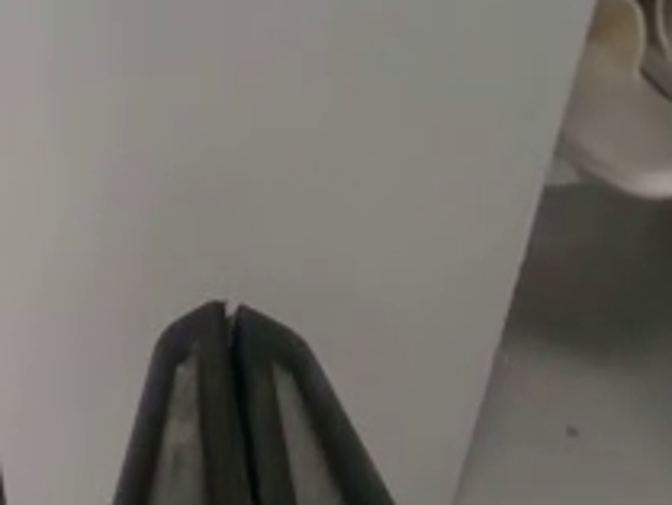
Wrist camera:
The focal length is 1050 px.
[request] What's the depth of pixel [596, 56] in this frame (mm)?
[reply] Roughly 611 mm
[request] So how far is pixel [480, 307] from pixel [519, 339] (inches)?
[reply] Roughly 10.5 in
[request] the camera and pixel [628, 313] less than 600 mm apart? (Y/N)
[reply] N
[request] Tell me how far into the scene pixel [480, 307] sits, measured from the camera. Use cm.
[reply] Roughly 49.7 cm
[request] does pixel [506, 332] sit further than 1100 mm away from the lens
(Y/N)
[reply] N
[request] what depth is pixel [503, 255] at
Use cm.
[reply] Roughly 48.2 cm
